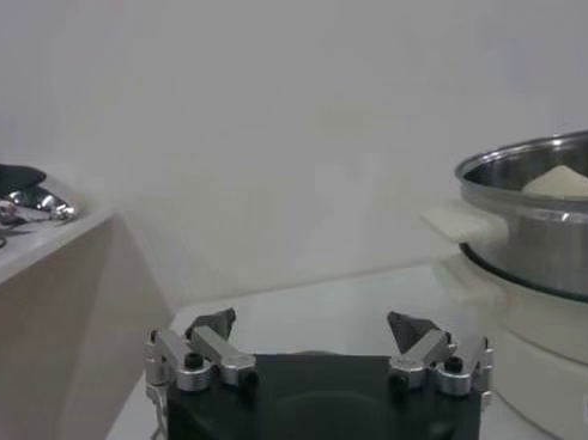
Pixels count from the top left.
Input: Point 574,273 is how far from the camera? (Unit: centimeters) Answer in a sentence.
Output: Point 574,273 lies at roughly 26.4 centimeters from the camera.
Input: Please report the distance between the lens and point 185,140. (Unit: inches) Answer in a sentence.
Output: The distance from the camera to point 185,140 is 25.5 inches.
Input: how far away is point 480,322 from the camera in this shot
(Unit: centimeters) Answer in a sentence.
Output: In this image, the depth of point 480,322 is roughly 39.6 centimeters.
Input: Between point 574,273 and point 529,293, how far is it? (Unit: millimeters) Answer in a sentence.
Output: Between point 529,293 and point 574,273, the distance is 38 millimeters.
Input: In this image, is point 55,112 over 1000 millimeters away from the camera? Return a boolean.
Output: false
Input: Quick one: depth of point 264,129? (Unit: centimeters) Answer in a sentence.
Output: The z-distance from the camera to point 264,129 is 63.8 centimeters.
